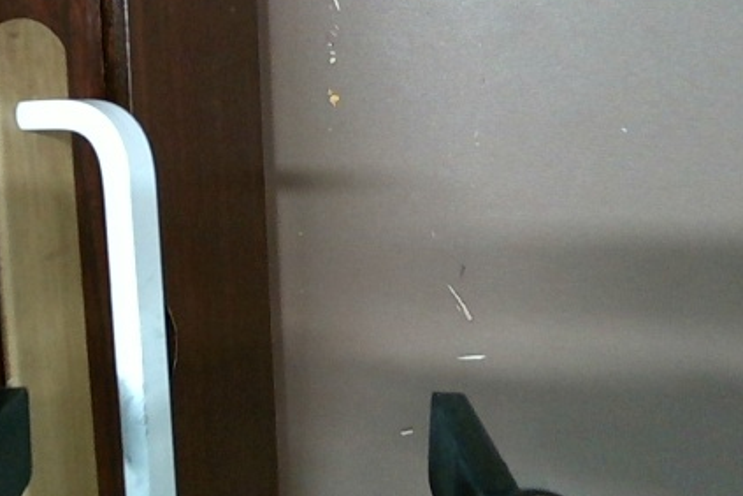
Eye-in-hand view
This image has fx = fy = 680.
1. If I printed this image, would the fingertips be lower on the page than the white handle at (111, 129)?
yes
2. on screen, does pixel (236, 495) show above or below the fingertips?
below
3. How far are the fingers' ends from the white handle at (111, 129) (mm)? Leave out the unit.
73
